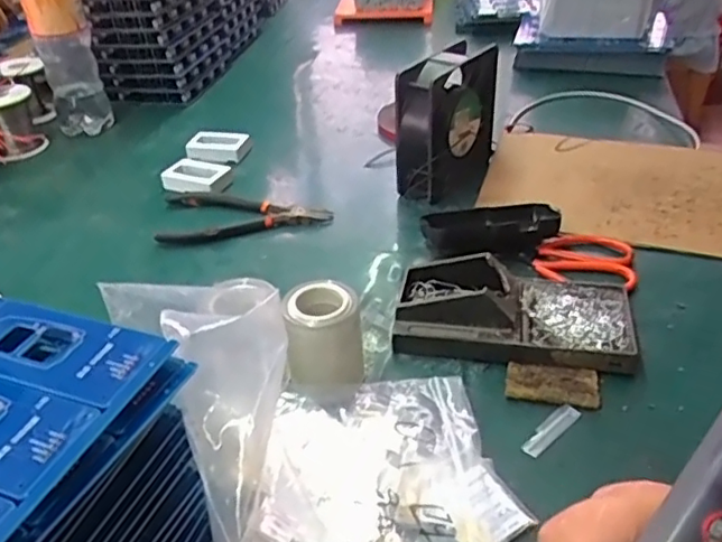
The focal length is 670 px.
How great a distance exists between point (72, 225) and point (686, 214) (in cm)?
55.1

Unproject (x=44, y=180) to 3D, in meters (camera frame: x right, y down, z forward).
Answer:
(-0.334, -0.095, 0.704)

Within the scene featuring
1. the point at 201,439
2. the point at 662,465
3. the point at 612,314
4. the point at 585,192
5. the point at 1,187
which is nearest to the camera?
the point at 201,439

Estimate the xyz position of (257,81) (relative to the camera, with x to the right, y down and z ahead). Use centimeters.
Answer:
(-14.8, -27.2, 95.4)

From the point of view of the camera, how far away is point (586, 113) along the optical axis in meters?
0.811

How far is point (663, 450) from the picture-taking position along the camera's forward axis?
393 mm

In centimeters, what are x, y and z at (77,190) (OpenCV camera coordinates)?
(-29.1, -8.2, 68.5)

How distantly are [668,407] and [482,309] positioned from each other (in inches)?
5.03

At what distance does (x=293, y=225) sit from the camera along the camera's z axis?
59.9cm

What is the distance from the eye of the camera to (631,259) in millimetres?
523

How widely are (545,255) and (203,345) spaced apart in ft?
1.062

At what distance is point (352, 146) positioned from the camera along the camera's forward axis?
0.729 meters

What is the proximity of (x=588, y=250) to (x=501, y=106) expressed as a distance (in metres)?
0.477

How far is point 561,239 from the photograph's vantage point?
1.797ft

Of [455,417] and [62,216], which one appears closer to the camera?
[455,417]

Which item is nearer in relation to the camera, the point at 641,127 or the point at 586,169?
the point at 586,169

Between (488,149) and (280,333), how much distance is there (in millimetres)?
423

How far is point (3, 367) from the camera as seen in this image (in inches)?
10.56

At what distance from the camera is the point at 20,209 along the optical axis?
2.118 feet

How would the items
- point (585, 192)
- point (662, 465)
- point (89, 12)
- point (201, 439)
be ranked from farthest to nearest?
point (89, 12), point (585, 192), point (662, 465), point (201, 439)

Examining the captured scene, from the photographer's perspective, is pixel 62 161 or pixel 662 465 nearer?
pixel 662 465

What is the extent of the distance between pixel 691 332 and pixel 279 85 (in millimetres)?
648

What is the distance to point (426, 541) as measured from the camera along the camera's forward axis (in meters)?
0.325
